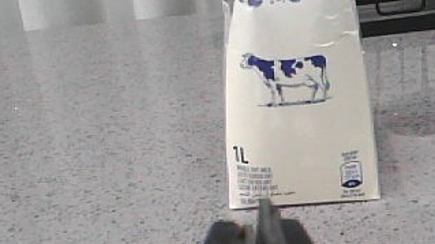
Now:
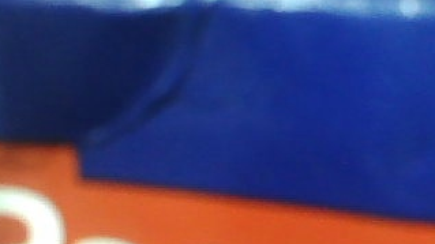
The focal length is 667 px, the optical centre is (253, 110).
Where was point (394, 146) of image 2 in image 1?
out of view
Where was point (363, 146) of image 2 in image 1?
out of view
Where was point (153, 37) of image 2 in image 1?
out of view
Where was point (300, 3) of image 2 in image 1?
out of view
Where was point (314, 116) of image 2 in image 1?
out of view
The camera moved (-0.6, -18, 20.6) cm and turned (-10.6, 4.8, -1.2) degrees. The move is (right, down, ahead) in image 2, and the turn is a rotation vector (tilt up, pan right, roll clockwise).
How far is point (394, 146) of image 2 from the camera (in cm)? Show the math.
In image 1: out of view, so can't triangulate
Depth by eye ≈ 4.5 cm
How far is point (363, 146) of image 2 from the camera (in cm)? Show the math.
In image 1: out of view, so can't triangulate
Depth by eye ≈ 4.5 cm
